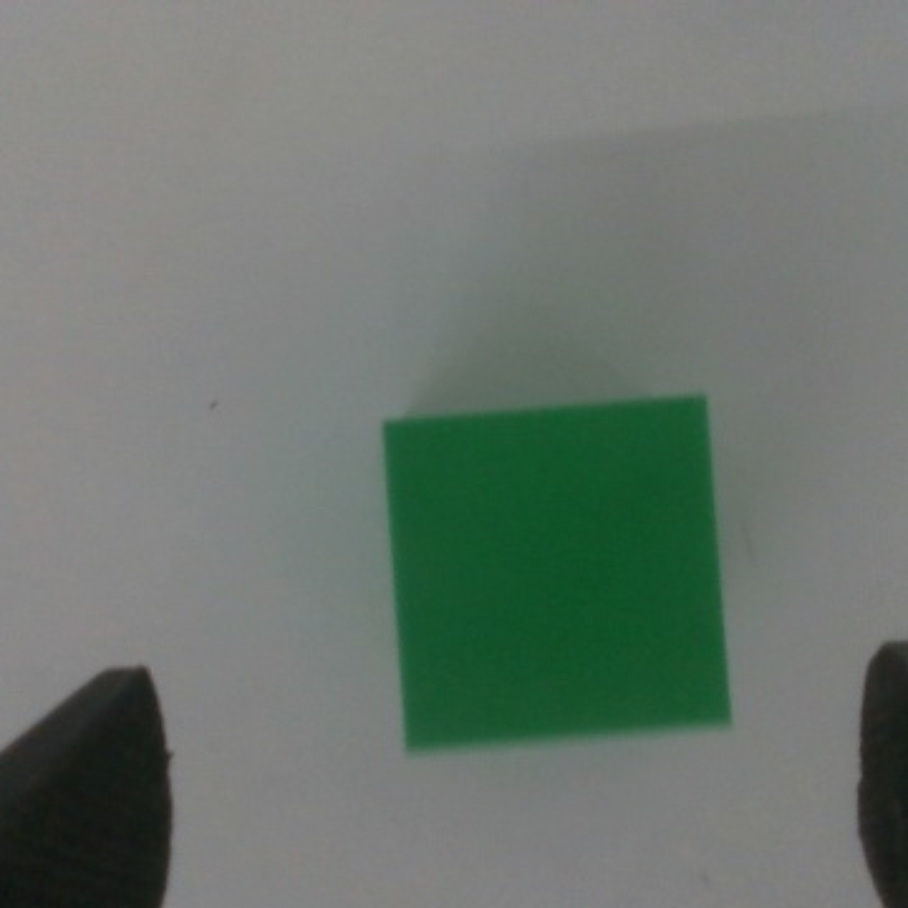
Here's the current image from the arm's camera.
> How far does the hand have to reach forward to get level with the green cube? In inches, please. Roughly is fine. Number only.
2
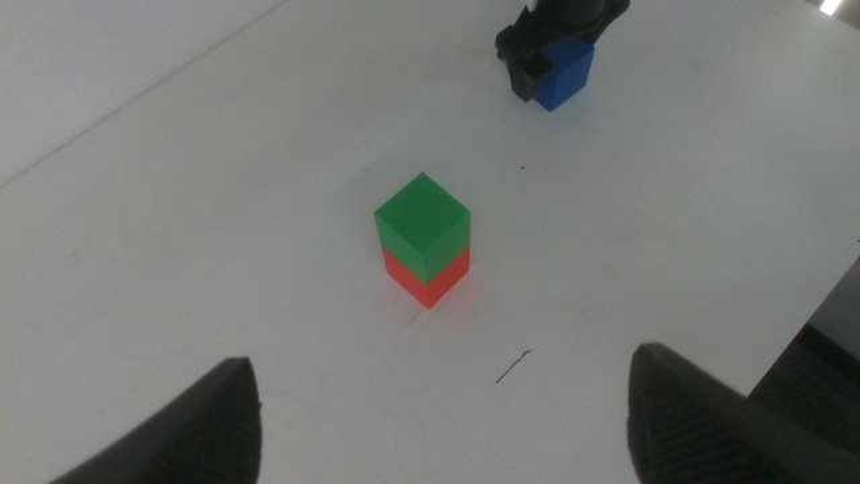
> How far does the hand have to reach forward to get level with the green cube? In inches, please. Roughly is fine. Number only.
12
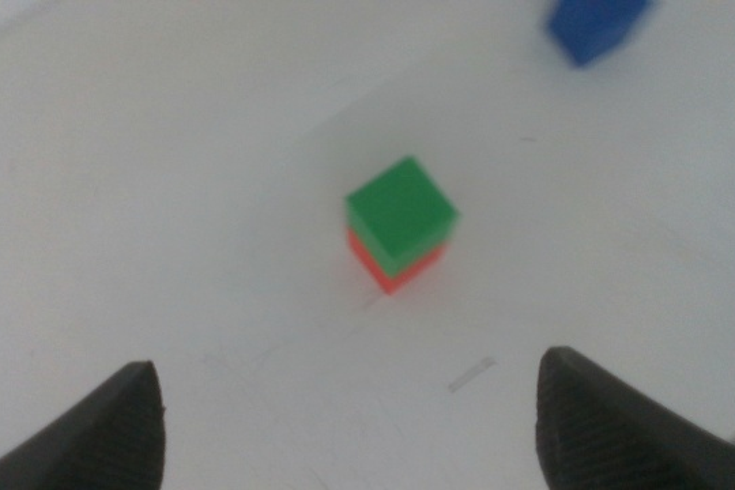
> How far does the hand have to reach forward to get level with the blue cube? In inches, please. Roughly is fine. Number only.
15
